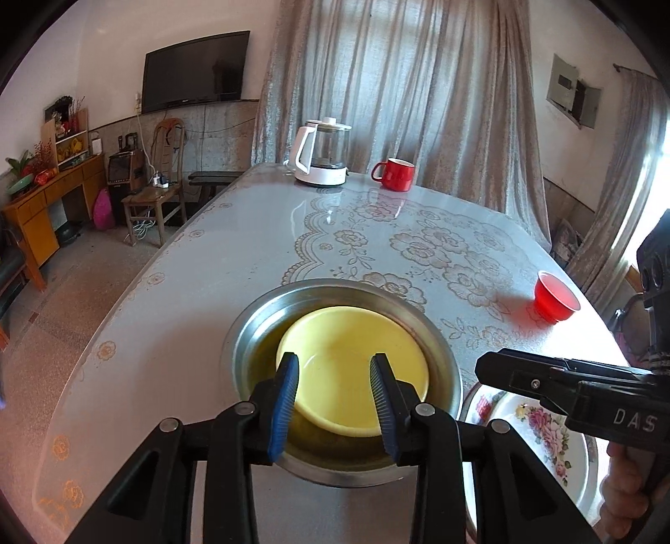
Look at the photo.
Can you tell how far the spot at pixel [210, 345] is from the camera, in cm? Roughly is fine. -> Roughly 22 centimetres
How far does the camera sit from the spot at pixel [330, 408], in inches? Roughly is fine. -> Roughly 7 inches
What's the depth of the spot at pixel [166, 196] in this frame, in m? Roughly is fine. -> Roughly 1.56 metres
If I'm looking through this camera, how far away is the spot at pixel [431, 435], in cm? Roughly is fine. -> Roughly 6 centimetres
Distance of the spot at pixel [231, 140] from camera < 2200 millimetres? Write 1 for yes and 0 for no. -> 1
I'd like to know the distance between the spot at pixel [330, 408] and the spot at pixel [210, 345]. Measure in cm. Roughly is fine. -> Roughly 13 centimetres
